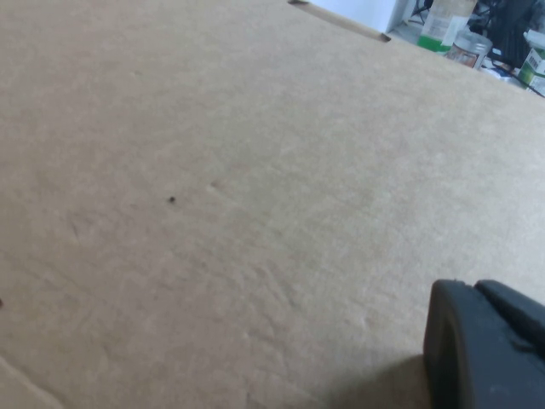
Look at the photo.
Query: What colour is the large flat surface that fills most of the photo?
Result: Light brown or tan
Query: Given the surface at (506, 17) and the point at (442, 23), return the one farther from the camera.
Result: the surface at (506, 17)
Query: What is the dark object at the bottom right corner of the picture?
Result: It looks like part of the gripper, such as a finger or jaw.
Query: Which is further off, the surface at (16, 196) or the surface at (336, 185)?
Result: the surface at (336, 185)
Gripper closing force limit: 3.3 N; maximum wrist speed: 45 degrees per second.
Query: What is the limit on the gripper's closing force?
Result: 3.3 N
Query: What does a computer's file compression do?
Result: It makes files take up less storage space by encoding their data more efficiently.
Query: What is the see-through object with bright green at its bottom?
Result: It looks like a clear container or bottle with something green in its lower part.
